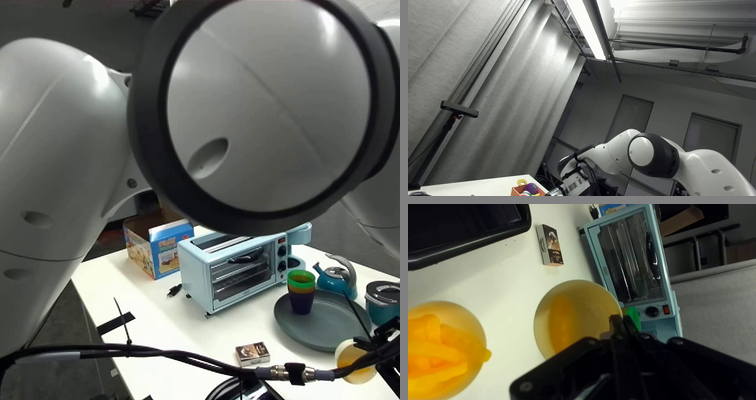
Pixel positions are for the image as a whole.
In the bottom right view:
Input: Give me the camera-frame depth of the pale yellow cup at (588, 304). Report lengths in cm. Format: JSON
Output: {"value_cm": 18.5}
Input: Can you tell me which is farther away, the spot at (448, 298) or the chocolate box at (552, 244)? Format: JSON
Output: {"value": "chocolate box at (552, 244)"}
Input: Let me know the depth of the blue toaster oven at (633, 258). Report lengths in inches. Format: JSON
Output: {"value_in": 22.4}
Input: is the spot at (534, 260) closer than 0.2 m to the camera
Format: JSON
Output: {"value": false}
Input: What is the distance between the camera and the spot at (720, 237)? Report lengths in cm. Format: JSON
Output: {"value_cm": 228.6}
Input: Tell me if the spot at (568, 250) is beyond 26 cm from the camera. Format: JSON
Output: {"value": true}
